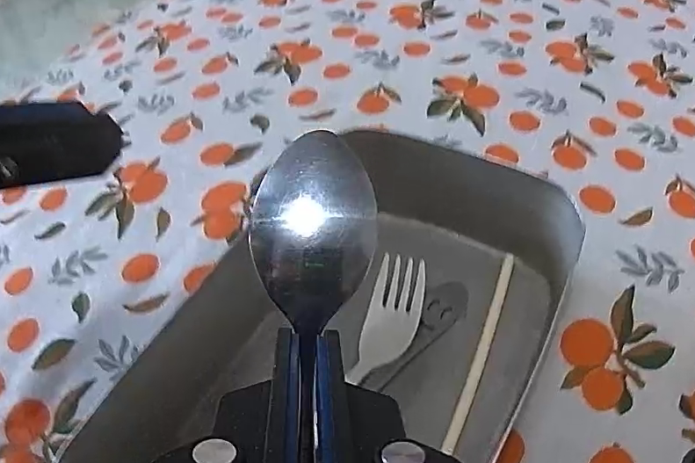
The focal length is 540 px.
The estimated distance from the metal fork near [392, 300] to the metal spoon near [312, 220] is 116 mm.
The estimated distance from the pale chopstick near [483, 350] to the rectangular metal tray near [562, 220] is 64 mm.
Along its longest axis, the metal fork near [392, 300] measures 51 mm.
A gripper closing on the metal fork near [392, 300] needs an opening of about 24 mm.
